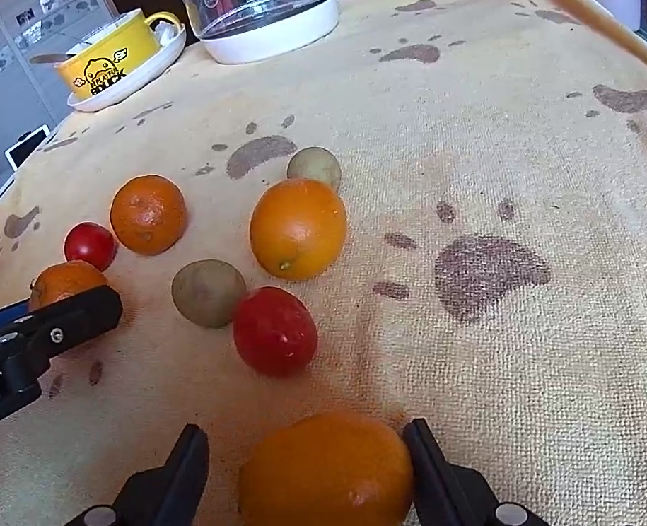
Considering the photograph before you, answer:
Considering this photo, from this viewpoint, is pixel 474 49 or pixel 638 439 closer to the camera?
pixel 638 439

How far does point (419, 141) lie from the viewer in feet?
0.73

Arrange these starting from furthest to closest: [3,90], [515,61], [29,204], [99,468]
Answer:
[3,90] → [29,204] → [515,61] → [99,468]

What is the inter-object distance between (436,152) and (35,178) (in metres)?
0.38

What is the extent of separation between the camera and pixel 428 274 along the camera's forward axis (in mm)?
161

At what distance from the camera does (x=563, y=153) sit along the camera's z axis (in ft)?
0.62

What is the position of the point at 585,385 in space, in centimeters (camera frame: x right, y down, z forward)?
(8.2, 3.5, 11.3)

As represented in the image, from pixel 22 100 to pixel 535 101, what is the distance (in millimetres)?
3816

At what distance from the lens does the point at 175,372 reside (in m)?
0.16

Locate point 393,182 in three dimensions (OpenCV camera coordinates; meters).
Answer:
(0.033, -0.039, 0.204)

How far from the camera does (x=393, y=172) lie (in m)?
0.21

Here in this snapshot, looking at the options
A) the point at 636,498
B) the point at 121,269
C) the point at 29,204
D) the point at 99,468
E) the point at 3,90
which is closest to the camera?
the point at 636,498

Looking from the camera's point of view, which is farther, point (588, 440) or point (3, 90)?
point (3, 90)

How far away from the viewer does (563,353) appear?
0.12 metres

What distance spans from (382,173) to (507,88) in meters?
0.11

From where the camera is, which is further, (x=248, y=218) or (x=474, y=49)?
(x=474, y=49)

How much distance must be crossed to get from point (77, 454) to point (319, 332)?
11.0 centimetres

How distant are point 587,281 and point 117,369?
7.60 inches

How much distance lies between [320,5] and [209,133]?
19.3cm

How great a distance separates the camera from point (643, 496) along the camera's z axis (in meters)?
0.08

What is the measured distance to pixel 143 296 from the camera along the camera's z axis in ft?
0.65

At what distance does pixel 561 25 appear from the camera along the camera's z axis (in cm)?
30.3

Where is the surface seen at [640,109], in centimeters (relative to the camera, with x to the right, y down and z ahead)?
(19.1, -10.0, 20.1)
